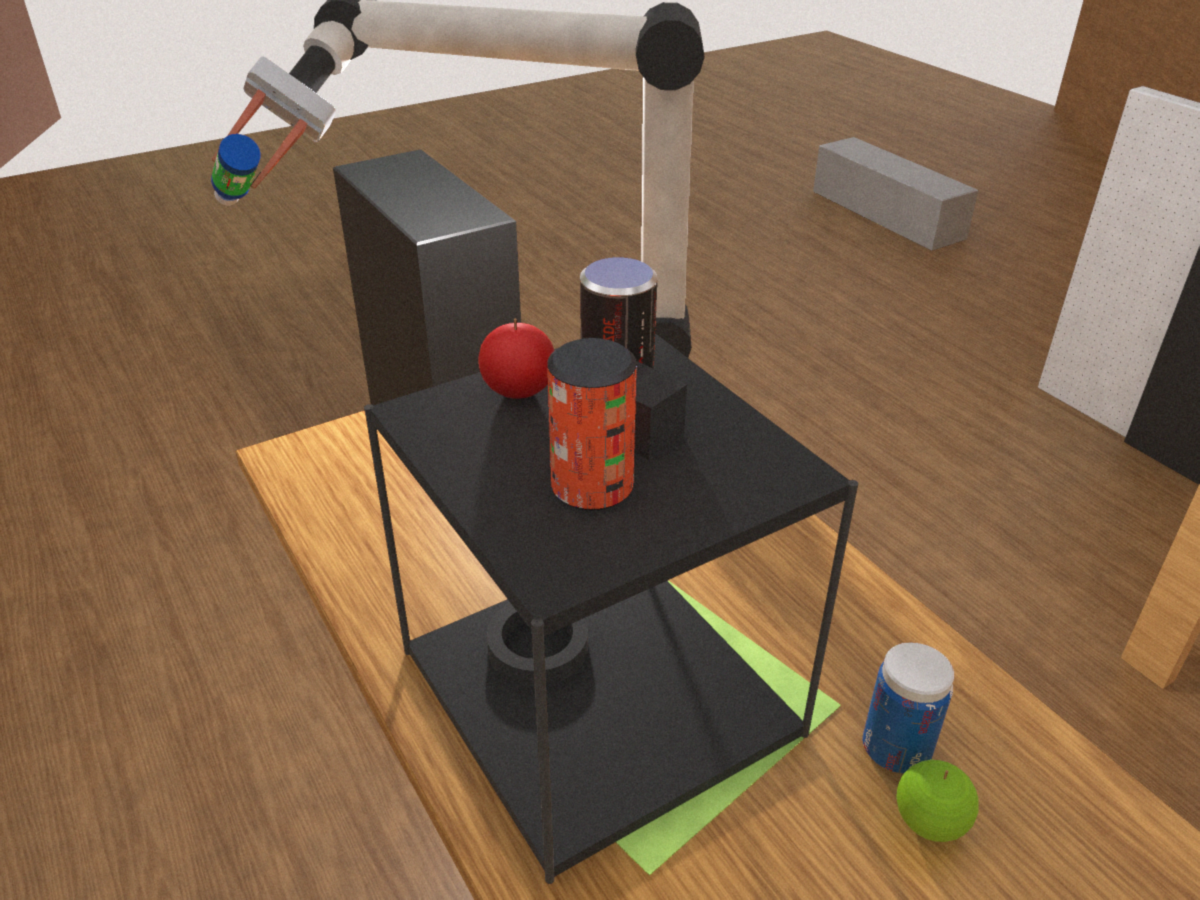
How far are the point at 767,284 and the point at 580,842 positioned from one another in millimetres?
3061

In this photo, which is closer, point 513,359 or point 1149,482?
point 513,359

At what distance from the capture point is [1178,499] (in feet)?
8.963

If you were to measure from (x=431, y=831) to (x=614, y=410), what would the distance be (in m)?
1.445

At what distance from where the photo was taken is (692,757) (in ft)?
3.192

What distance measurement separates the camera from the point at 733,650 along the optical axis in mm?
1083

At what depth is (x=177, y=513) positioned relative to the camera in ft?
8.775

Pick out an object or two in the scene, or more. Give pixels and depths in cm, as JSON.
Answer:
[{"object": "can", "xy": [592, 422], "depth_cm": 73.8}, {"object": "bottle", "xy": [234, 168], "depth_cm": 119.4}]

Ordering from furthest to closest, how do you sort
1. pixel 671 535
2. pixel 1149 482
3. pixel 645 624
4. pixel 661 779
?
1. pixel 1149 482
2. pixel 645 624
3. pixel 661 779
4. pixel 671 535

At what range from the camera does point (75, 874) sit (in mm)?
1852

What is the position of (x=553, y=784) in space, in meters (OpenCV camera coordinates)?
(-0.044, 0.314, 0.948)

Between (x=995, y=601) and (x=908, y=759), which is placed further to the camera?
(x=995, y=601)

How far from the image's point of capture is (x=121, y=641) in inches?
90.96

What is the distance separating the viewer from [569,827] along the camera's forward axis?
35.91 inches

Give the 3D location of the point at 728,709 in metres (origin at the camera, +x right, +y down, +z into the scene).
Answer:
(0.130, 0.262, 1.019)

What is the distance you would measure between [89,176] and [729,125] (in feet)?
10.014

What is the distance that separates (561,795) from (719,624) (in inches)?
11.37

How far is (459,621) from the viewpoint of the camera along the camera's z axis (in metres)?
1.116
